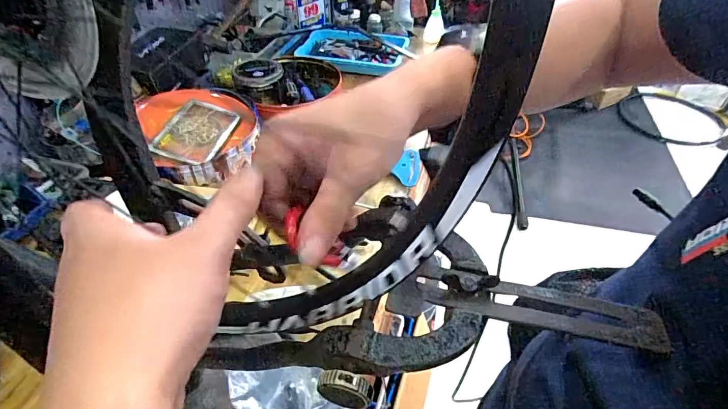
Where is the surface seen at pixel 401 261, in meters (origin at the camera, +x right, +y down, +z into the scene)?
(0.020, 0.031, 0.219)

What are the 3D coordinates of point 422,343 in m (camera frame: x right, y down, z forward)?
(0.032, 0.077, 0.223)

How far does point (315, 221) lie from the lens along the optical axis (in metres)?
0.22

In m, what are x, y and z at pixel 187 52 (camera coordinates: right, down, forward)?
(-0.468, -0.404, 1.076)

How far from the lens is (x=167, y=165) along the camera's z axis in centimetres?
77.9

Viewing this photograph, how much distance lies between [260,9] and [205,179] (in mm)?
805

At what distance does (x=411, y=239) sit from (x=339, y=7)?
4.443 ft

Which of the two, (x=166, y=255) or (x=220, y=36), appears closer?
(x=166, y=255)

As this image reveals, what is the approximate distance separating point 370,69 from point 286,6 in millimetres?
438

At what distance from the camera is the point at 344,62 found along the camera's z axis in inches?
48.31

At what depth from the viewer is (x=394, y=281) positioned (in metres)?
0.23

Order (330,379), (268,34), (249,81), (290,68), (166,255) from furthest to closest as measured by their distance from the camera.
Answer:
(268,34) > (290,68) > (249,81) > (330,379) > (166,255)

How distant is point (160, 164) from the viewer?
776 mm

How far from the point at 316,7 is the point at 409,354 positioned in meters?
1.36

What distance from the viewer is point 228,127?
91.1 cm

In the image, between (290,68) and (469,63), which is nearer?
(469,63)

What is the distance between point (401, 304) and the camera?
0.24 meters

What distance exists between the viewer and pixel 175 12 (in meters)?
1.13

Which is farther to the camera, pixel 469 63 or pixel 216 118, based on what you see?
pixel 216 118

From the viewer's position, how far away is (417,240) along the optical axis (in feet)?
0.68

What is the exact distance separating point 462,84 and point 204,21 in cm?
121.2

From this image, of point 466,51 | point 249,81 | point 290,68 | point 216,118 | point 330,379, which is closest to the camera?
point 330,379

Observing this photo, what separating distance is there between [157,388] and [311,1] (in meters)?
1.41
